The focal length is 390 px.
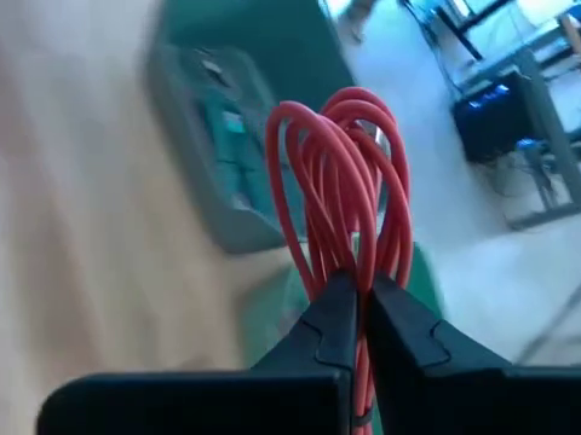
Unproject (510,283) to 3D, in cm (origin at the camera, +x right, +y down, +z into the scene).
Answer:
(145.7, 43.8, 246.9)

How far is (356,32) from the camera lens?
7.335 ft

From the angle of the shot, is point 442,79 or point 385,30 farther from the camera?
point 442,79

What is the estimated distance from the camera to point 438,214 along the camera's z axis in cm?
221.2

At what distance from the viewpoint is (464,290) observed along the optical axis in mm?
2149

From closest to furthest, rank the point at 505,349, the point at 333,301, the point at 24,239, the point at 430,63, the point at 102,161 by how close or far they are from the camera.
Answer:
the point at 333,301 < the point at 24,239 < the point at 102,161 < the point at 505,349 < the point at 430,63

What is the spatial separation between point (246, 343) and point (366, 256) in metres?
0.324

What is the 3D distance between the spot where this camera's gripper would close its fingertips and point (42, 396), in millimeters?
285

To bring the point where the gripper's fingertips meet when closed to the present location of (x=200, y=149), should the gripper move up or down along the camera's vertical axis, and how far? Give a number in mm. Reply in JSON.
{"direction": "up", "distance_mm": 80}

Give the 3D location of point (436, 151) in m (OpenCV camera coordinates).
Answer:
(0.926, -0.418, 2.409)

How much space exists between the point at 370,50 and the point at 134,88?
219.6 centimetres

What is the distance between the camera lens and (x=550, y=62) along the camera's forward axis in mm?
2545

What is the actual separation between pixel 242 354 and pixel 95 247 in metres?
0.165

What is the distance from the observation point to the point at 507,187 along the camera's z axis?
2725 mm

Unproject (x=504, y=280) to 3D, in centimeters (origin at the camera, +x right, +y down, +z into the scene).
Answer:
(139.6, 41.5, 243.8)

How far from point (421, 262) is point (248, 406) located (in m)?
0.393

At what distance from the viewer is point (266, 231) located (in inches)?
13.22

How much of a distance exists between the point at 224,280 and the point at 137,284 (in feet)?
0.268

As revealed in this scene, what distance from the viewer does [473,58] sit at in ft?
9.708

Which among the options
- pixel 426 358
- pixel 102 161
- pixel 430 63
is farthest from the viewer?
pixel 430 63

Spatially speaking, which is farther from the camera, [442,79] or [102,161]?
[442,79]

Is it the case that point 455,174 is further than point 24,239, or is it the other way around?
point 455,174

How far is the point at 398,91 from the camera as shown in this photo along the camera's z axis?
2360mm

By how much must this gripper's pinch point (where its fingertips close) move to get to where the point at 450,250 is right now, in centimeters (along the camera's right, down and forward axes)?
(90.4, 17.3, 207.3)

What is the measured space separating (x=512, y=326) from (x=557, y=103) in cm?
150.6

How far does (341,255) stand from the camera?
10.0cm

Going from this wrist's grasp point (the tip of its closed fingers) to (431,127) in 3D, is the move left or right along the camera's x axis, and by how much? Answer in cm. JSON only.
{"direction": "right", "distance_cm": 89.2}
